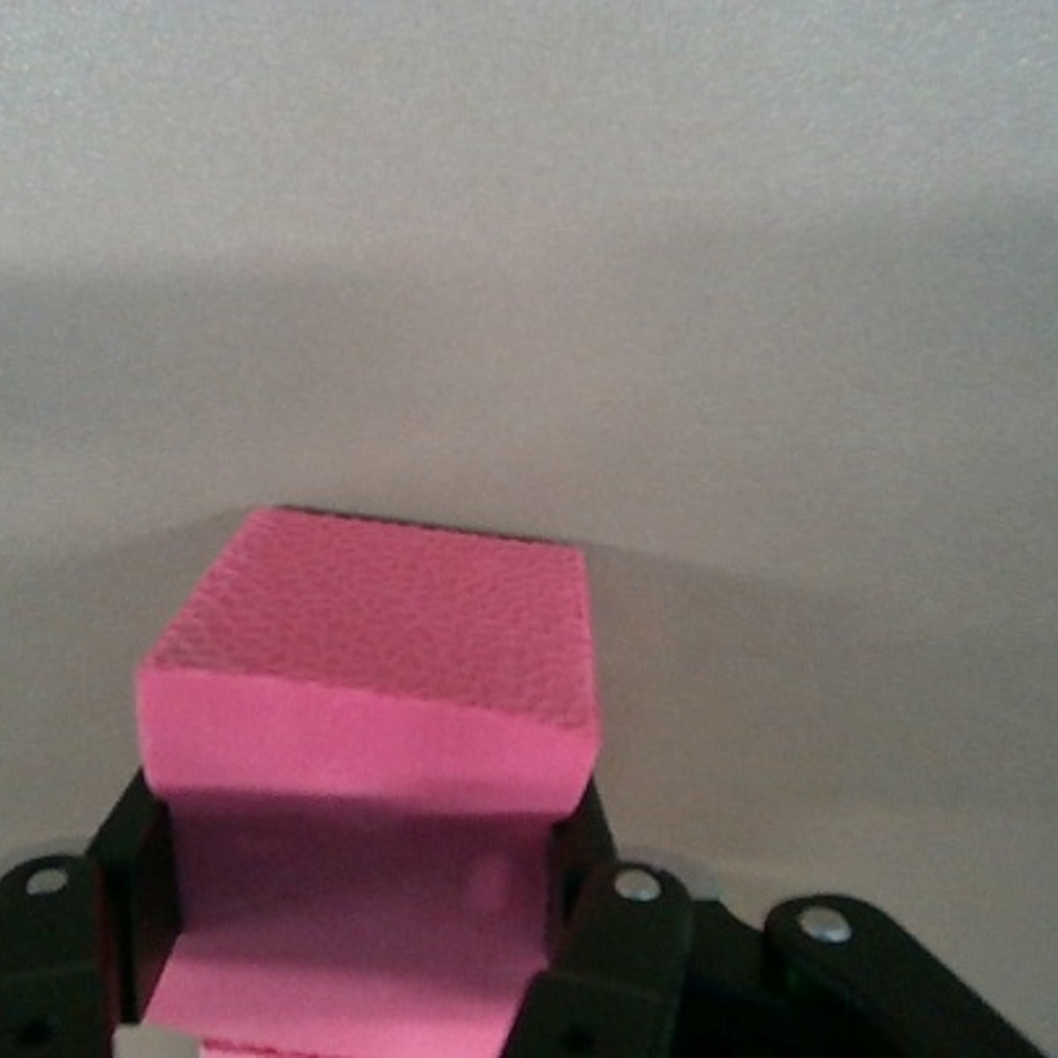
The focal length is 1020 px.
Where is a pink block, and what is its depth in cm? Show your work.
Position in the image: (367, 705)
Opposite edges: (153, 784), (585, 784)
Size in the image = 585 - 153 = 432 px
True size: about 5.8 cm
Distance = focal length * true size / size in the image = 1020 * 5.8 / 432 = 13.7 cm
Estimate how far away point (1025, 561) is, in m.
0.178
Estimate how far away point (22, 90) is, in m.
0.169
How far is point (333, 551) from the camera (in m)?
0.169
